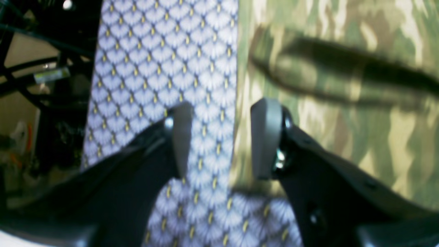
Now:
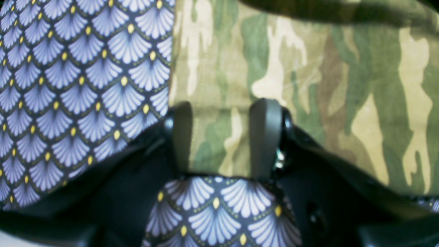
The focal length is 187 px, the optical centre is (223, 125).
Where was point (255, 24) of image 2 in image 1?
[295, 110]
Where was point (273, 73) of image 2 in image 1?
hidden
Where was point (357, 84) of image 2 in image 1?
[362, 152]
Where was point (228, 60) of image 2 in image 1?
hidden
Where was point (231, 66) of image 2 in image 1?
hidden
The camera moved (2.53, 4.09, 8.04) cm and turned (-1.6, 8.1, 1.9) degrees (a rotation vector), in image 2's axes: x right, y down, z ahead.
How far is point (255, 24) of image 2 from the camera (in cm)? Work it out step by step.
Same point in image 1: (295, 110)
Lens distortion: small
Corrected for the turn = (295, 110) rotated by (1.6, -8.1, -1.9) degrees = (266, 104)
Parallax in y = 104 - 24 = 80 px
Pixels from centre = 104 - 125 = -21 px
Depth = (focal length * move down - pixels from centre * move ahead) / parallax = (187 * 4.09 - (-21) * 8.04) / 80 = (764.83 - (-168.84)) / 80 = 933.67 / 80 = 11.7 cm
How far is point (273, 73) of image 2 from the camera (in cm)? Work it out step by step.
Same point in image 1: hidden, so can't triangulate
Estimated depth: about 11.5 cm
